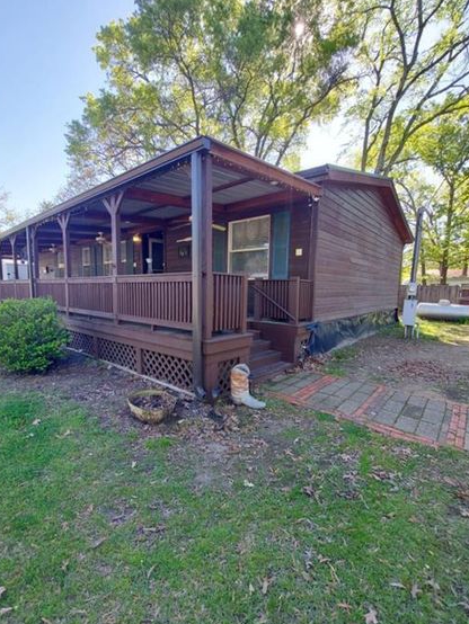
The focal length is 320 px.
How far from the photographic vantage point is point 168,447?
3240 mm

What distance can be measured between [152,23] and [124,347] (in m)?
12.8

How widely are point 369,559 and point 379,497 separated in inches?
27.2

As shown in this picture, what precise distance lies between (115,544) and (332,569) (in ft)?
4.49

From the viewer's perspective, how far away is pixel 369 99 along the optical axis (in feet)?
51.7

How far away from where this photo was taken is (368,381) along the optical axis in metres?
5.62

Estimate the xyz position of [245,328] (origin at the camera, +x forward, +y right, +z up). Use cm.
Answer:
(484, 15, -25)

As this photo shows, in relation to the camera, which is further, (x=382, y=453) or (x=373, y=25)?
(x=373, y=25)

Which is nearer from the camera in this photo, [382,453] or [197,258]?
[382,453]

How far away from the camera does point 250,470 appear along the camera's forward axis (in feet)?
9.51

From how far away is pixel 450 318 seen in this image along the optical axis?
14.1 metres

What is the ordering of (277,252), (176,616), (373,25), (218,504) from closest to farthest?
1. (176,616)
2. (218,504)
3. (277,252)
4. (373,25)

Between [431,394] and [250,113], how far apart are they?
14.1m

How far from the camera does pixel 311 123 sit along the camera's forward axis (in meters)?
15.3

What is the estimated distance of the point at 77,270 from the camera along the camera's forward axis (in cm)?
1363

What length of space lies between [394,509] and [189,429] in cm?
209

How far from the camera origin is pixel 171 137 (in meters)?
14.7

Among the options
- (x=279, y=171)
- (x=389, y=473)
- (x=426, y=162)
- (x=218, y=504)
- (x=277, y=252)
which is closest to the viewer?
(x=218, y=504)

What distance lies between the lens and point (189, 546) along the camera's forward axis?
2029mm

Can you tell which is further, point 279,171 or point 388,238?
point 388,238

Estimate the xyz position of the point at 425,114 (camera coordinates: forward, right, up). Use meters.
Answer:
(15.43, 8.64, 8.95)

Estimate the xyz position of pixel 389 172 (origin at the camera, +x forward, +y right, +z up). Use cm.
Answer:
(1928, 885, 794)

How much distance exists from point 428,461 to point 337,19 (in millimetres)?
16228
